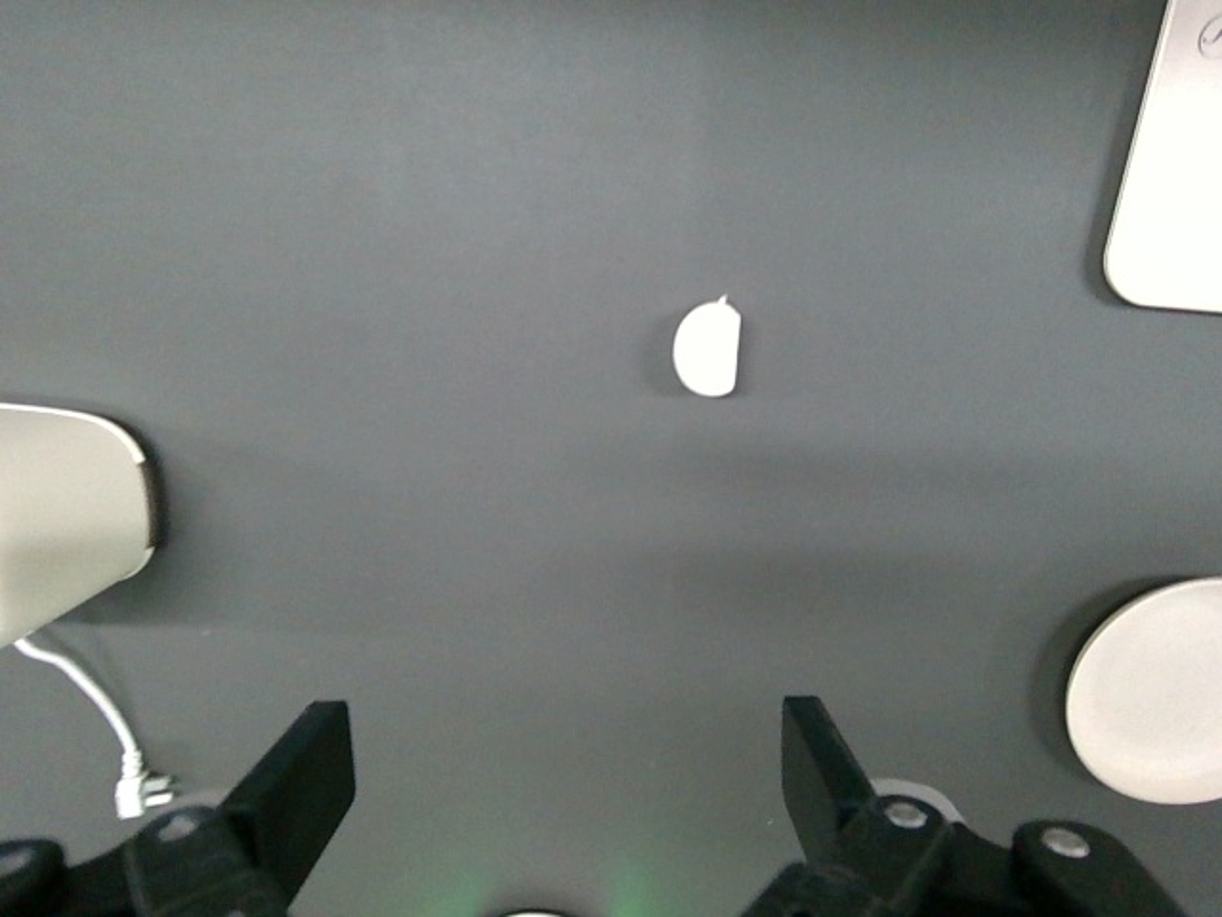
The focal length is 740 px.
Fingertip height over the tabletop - 16 inches
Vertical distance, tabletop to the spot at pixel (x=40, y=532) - 5 inches
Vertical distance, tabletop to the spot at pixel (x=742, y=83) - 0 inches
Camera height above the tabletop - 21 inches
